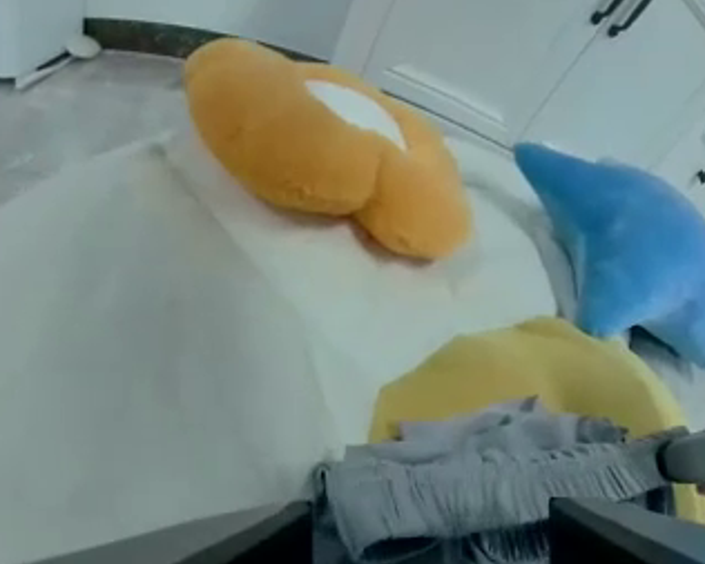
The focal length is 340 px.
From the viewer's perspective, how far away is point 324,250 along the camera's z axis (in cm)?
26.1

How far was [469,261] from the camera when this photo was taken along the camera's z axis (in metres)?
0.331

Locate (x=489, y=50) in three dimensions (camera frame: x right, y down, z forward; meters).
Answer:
(0.185, -0.364, 0.446)

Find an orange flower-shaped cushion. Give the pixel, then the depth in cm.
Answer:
[324,168], 23.3 cm

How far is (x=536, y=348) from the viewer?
0.225 meters

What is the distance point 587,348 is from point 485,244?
167 mm

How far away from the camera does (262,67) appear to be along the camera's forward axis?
0.253 metres

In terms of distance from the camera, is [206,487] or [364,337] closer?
[206,487]

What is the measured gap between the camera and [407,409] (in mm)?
186

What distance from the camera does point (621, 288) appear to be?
24.6 cm

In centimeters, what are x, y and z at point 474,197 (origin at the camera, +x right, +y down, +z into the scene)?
(15.0, -11.3, 41.1)

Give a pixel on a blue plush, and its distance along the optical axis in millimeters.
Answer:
(645, 255), 249 millimeters

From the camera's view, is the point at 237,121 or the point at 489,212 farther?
the point at 489,212

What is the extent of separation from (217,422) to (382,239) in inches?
6.82

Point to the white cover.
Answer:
(121, 366)

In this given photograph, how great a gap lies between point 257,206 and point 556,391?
0.254 metres

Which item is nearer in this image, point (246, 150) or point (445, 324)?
point (246, 150)

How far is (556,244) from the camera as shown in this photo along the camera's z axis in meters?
0.375

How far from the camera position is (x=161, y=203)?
0.220 m

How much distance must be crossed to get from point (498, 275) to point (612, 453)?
0.243m
